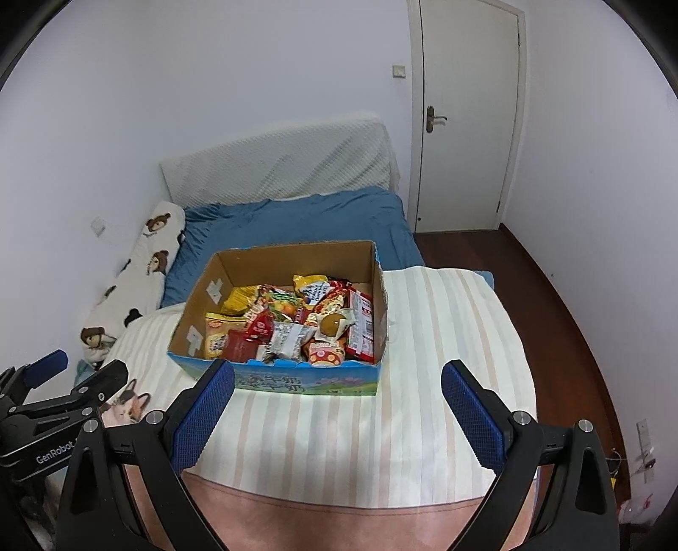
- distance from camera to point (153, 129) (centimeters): 115.2
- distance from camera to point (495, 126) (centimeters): 133.2
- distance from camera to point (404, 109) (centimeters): 129.6
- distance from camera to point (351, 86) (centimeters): 119.0
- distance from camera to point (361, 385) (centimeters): 34.9
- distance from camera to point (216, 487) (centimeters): 28.5
